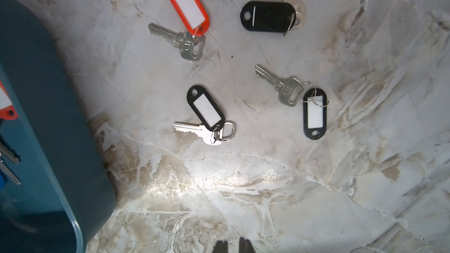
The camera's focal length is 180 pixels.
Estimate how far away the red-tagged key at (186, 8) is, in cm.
16.5
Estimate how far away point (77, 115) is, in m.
0.180
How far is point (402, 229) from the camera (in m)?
0.219
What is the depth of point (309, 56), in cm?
17.3
